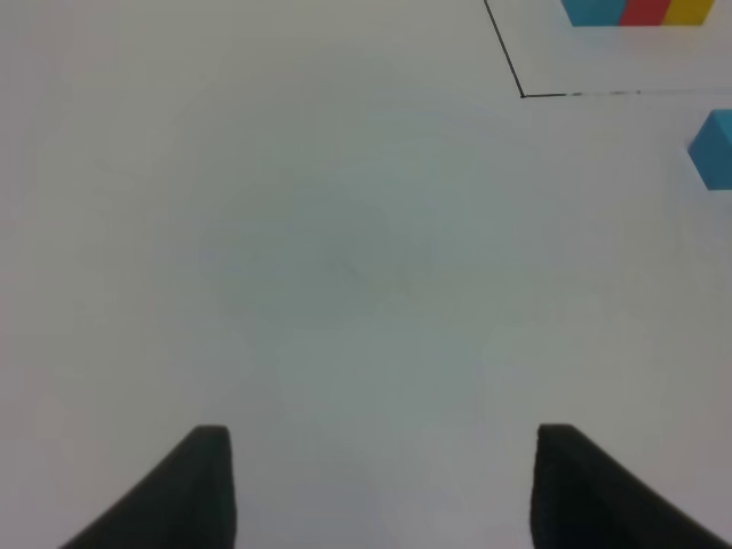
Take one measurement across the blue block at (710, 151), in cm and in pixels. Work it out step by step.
True span ≈ 5.3 cm
Endpoints: (710, 114), (710, 189)
Span in the image = 189 - 114 = 75 px
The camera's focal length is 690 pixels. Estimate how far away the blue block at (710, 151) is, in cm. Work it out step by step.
Distance = focal length * true span / span in the image = 690 * 5.3 / 75 = 48.8 cm
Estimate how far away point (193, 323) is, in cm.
40.5
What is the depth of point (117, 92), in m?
0.515
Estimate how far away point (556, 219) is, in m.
0.476
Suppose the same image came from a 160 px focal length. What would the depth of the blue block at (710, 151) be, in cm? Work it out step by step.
Distance = focal length * true span / span in the image = 160 * 5.3 / 75 = 11.3 cm
